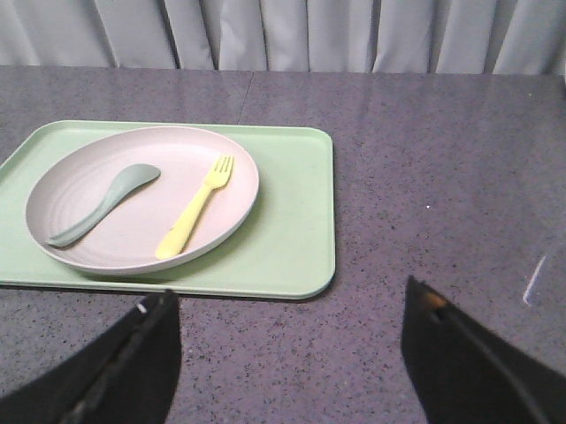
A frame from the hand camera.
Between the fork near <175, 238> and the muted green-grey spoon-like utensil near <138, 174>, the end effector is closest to the fork.
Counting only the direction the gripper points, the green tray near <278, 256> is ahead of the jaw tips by 25.9 centimetres.
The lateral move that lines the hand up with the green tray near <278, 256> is 0.7 centimetres to the left.
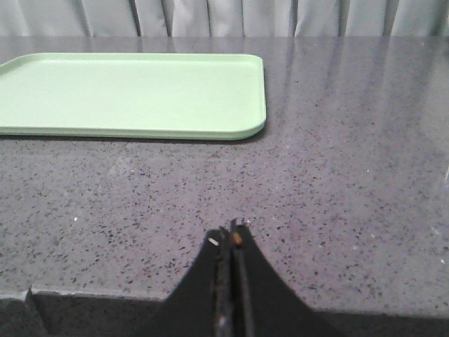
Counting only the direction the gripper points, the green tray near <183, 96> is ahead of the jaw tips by 31.8 centimetres.
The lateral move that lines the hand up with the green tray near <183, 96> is 5.2 centimetres to the left.
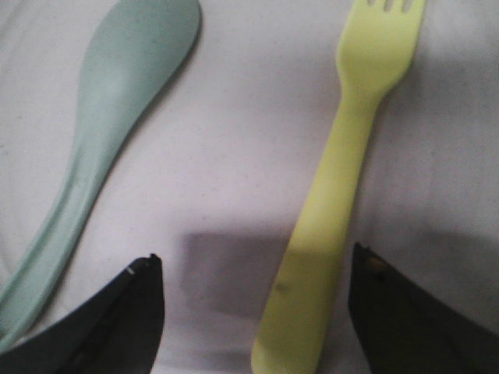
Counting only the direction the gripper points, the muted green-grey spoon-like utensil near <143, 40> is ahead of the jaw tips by 4.6 centimetres.
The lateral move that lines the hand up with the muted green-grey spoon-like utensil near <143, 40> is 4.0 centimetres to the left.
